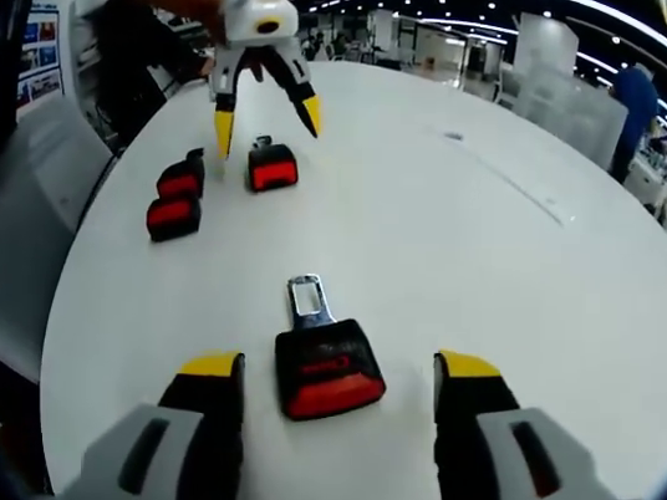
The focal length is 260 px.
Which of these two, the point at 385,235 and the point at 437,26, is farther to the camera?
the point at 437,26

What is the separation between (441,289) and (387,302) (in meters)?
0.044

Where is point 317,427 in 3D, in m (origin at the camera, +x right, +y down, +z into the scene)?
(-0.008, 0.094, 0.116)

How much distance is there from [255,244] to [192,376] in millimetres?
137

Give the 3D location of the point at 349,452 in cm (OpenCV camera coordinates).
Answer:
(0.8, 10.4, 10.6)

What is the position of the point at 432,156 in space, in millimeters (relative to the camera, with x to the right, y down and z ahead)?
(142, -133, 340)

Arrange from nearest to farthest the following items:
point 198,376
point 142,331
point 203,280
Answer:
point 198,376, point 142,331, point 203,280

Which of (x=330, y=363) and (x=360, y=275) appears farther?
(x=360, y=275)

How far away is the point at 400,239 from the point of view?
0.217 m

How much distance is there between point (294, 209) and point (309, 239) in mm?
43

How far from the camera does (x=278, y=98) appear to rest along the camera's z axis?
0.571m

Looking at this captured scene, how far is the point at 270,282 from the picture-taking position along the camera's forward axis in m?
0.182

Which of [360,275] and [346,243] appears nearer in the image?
[360,275]

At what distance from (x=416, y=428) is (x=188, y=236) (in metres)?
0.229

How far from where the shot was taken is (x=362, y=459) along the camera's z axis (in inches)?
4.06

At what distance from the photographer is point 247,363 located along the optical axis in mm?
140

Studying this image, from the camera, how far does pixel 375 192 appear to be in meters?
0.266

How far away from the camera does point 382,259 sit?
20.1cm

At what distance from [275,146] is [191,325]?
211 mm

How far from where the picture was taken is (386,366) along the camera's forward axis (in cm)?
14.2

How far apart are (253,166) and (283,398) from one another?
8.30 inches

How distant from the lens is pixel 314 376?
0.363 ft

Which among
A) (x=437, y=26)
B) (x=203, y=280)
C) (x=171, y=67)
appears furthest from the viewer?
(x=437, y=26)
